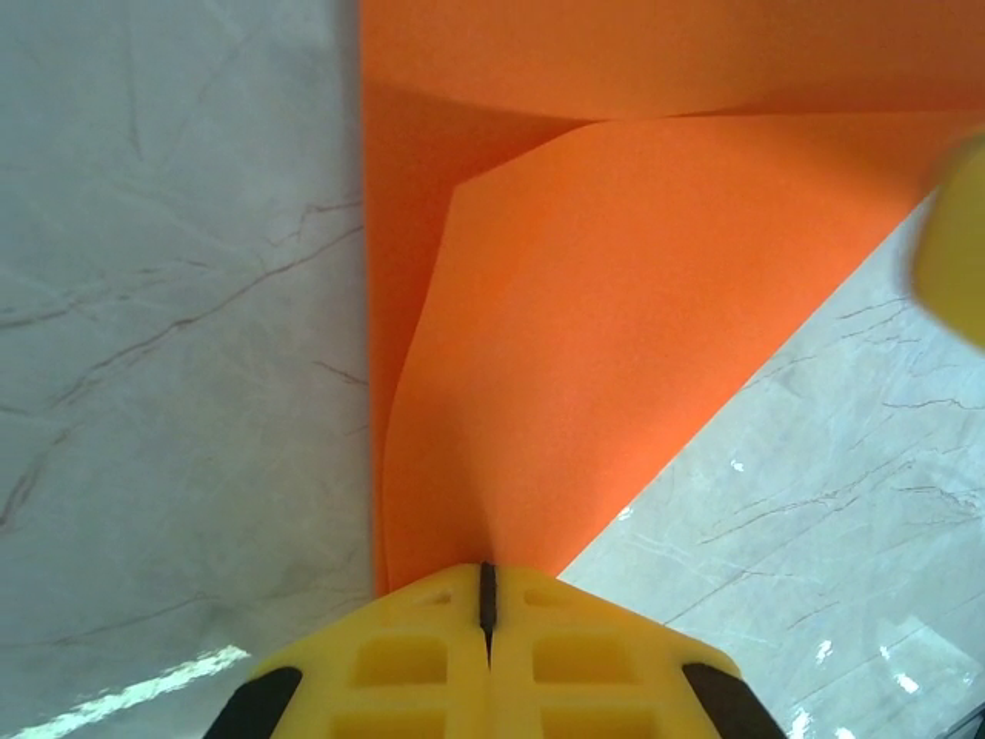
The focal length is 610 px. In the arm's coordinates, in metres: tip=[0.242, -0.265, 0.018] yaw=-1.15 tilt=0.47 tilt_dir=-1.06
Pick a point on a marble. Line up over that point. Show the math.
Marble: at (186, 445)
Where the gripper would land: (482, 590)
Error right in the picture: about -0.036 m
Error up in the picture: about 0.036 m
Picture right, in the arm's axes = (cos(yaw), sin(yaw)) = (cos(-1.15), sin(-1.15)) = (0.408, -0.913)
Picture up, in the arm's axes = (-sin(yaw), cos(yaw)) = (0.913, 0.408)
Move = error right * picture right + error up * picture up = -0.036 * (0.408, -0.913) + 0.036 * (0.913, 0.408) = (0.018, 0.048) m
Target = tip + move = (0.242, -0.265) + (0.018, 0.048) = (0.260, -0.217) m
Length of the move = sqrt(0.018^2 + 0.048^2) = 0.051 m
Lined up before moving (within 0.02 m)? 0.051 >= 0.02, so no
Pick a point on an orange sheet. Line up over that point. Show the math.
Orange sheet: at (621, 191)
Where the gripper would land: (482, 590)
Error right in the picture: about 0.018 m
Error up in the picture: about 0.060 m
Picture right, in the arm's axes = (cos(yaw), sin(yaw)) = (cos(-1.15), sin(-1.15)) = (0.408, -0.913)
Picture up, in the arm's axes = (-sin(yaw), cos(yaw)) = (0.913, 0.408)
Move = error right * picture right + error up * picture up = 0.018 * (0.408, -0.913) + 0.060 * (0.913, 0.408) = (0.062, 0.008) m
Target = tip + move = (0.242, -0.265) + (0.062, 0.008) = (0.304, -0.257) m
Length of the move = sqrt(0.062^2 + 0.008^2) = 0.063 m
Lined up before moving (within 0.02 m)? 0.063 >= 0.02, so no
